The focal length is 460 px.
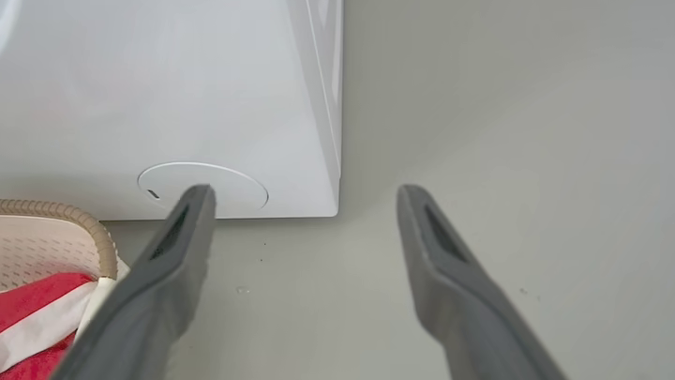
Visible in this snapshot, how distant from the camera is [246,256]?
0.470 meters

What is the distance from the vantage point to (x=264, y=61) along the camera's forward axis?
25.9 centimetres

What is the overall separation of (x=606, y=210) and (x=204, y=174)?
37.5 centimetres

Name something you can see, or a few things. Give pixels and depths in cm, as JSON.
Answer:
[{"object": "white washing machine", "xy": [150, 27], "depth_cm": 23.5}]

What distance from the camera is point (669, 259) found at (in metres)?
0.426

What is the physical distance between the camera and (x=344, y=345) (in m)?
0.419

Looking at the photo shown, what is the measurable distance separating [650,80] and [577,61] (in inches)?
2.99

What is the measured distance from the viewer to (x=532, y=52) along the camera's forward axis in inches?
21.87

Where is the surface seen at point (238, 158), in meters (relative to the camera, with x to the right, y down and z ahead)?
(-0.077, -0.025, 0.351)

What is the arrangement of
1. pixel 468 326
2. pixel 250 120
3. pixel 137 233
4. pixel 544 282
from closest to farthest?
pixel 468 326 → pixel 250 120 → pixel 544 282 → pixel 137 233

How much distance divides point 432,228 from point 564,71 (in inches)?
20.43

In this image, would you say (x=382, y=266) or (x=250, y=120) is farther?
(x=382, y=266)

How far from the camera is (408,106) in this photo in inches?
21.29

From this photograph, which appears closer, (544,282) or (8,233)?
(8,233)

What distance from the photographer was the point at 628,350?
0.394 meters

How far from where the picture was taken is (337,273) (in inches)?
17.77

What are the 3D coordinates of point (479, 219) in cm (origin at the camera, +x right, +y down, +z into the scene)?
(13.8, 2.8, 46.4)

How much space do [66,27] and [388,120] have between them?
1.201 feet
